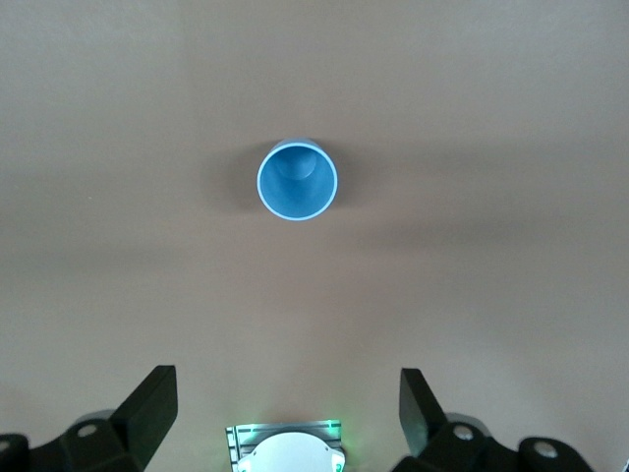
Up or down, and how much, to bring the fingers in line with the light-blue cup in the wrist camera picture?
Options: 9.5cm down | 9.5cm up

9.5cm up

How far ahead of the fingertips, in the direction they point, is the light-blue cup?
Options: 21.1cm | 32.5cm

32.5cm

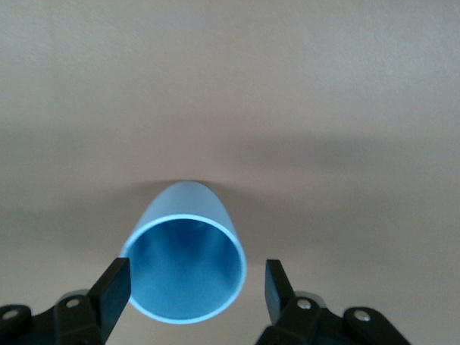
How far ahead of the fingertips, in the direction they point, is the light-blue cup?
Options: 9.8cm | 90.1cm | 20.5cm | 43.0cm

9.8cm

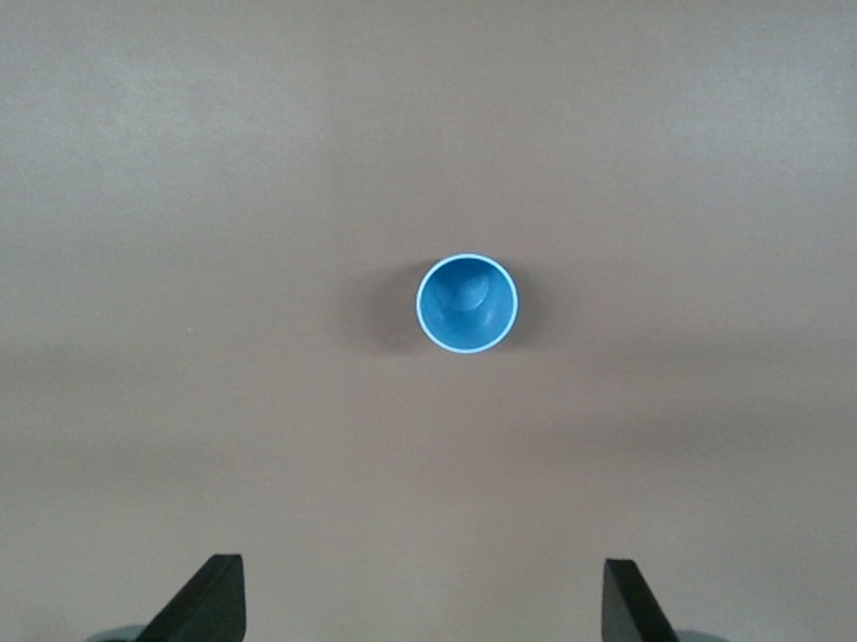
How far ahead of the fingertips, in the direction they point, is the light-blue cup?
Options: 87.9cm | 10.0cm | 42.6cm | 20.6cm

42.6cm

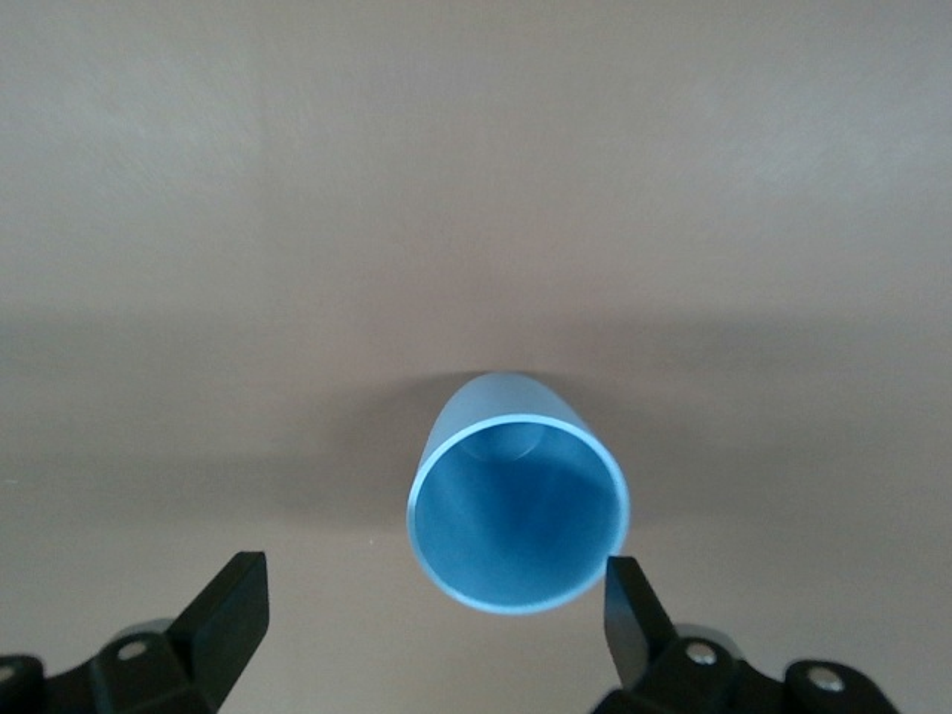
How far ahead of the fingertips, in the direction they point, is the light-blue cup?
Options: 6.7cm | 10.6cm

10.6cm

